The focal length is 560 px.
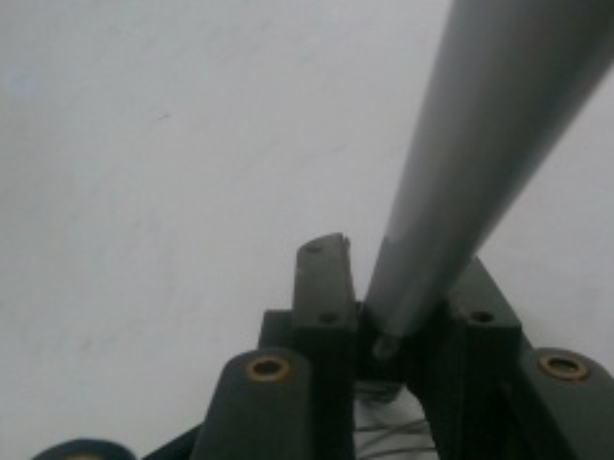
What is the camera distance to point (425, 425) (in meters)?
0.096

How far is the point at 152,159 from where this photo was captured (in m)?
0.187

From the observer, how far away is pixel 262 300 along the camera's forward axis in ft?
0.472

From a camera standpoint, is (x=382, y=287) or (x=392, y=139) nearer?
(x=382, y=287)

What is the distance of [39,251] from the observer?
195 millimetres

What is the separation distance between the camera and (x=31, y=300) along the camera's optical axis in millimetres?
187

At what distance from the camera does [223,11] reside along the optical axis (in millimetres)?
201

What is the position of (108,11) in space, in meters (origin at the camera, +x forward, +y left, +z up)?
(0.239, 0.083, 0.091)

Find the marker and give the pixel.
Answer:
[505, 123]

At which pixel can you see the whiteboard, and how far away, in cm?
[108,175], 19.4 cm

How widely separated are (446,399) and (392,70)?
0.338 ft

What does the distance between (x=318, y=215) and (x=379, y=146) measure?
24 mm

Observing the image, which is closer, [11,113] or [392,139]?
[392,139]

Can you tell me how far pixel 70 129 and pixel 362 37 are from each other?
120mm

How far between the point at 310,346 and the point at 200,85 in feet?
0.446

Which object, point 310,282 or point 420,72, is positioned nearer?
point 310,282

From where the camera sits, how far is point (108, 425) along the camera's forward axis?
0.151m

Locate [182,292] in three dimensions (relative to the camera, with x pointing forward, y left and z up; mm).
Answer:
(157, 35, -18)

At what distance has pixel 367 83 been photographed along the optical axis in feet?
0.514
